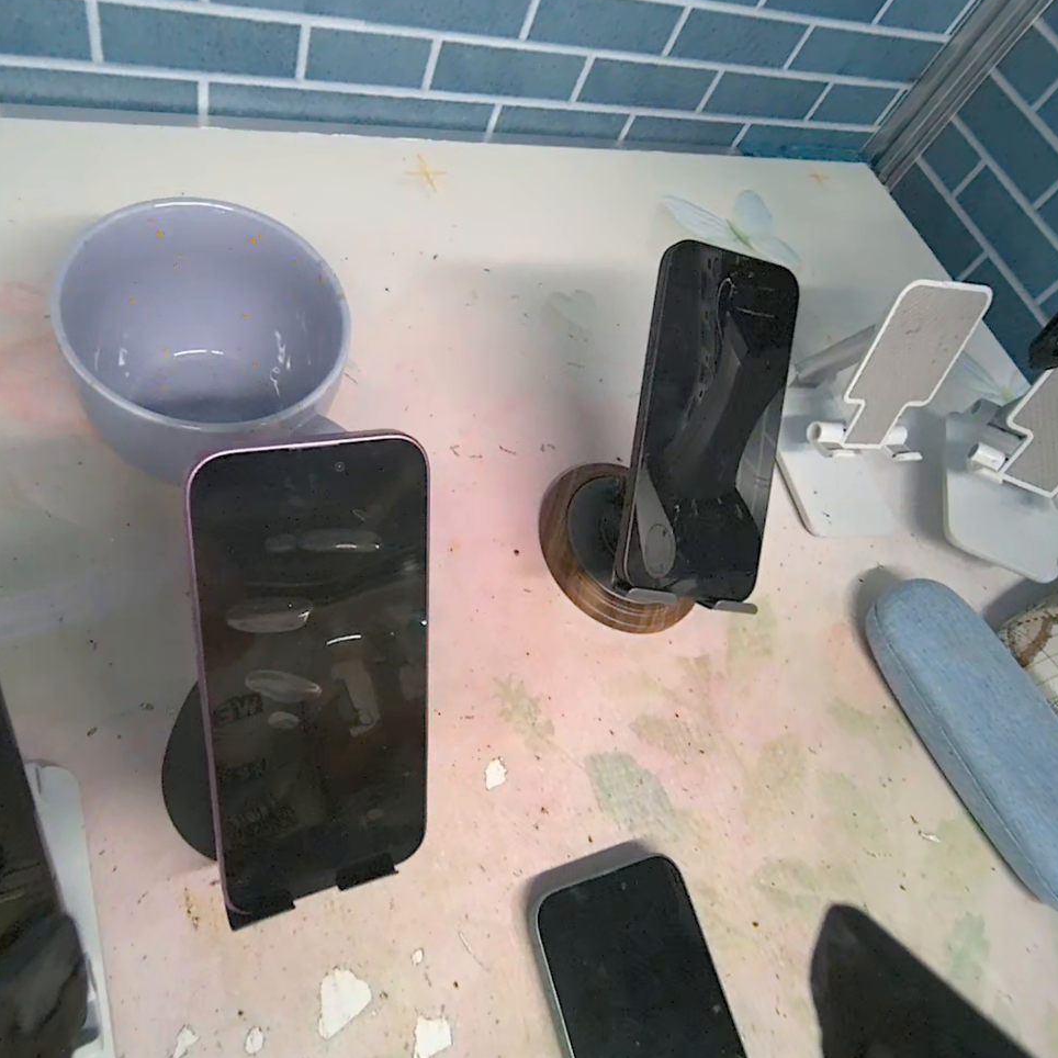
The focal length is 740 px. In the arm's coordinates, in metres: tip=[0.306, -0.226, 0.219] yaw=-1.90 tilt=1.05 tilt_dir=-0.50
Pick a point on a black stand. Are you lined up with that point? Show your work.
Black stand: pixel (190, 808)
Spot straight below the gripper: (265, 989)
Gap right in the image ≈ -0.036 m
Gap up in the image ≈ 0.055 m
Image right, in the arm's axes = (cos(yaw), sin(yaw)) = (cos(-1.90), sin(-1.90)) = (-0.323, -0.946)
Image up, in the arm's axes = (-sin(yaw), cos(yaw)) = (0.946, -0.323)
Move = gap right * image right + gap up * image up = -0.036 * (-0.323, -0.946) + 0.055 * (0.946, -0.323) = (0.064, 0.016) m
Goal = tip + move = (0.306, -0.226) + (0.064, 0.016) = (0.370, -0.210) m
Length of the move = sqrt(0.064^2 + 0.016^2) = 0.066 m
Lined up (within 0.02 m)? 0.066 >= 0.02, so no
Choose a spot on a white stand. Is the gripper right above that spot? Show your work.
White stand: pixel (58, 780)
Spot straight below the gripper: (265, 989)
Gap right in the image ≈ -0.084 m
Gap up in the image ≈ 0.062 m
Image right, in the arm's axes = (cos(yaw), sin(yaw)) = (cos(-1.90), sin(-1.90)) = (-0.323, -0.946)
Image up, in the arm's axes = (-sin(yaw), cos(yaw)) = (0.946, -0.323)
Move = gap right * image right + gap up * image up = -0.084 * (-0.323, -0.946) + 0.062 * (0.946, -0.323) = (0.086, 0.059) m
Goal = tip + move = (0.306, -0.226) + (0.086, 0.059) = (0.392, -0.167) m
Length of the move = sqrt(0.086^2 + 0.059^2) = 0.104 m
Lined up (within 0.02 m)? 0.104 >= 0.02, so no
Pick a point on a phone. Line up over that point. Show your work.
Phone: pixel (307, 520)
Spot straight below the gripper: (265, 989)
Gap right in the image ≈ -0.014 m, after correcting for the viewing angle (in raw pixels, the point is right of the landing spot)
Gap up in the image ≈ 0.103 m
Image right, in the arm's axes = (cos(yaw), sin(yaw)) = (cos(-1.90), sin(-1.90)) = (-0.323, -0.946)
Image up, in the arm's axes = (-sin(yaw), cos(yaw)) = (0.946, -0.323)
Move = gap right * image right + gap up * image up = -0.014 * (-0.323, -0.946) + 0.103 * (0.946, -0.323) = (0.102, -0.020) m
Goal = tip + move = (0.306, -0.226) + (0.102, -0.020) = (0.408, -0.246) m
Length of the move = sqrt(0.102^2 + (-0.020)^2) = 0.104 m
Lined up already (within 0.02 m)? 0.104 >= 0.02, so no
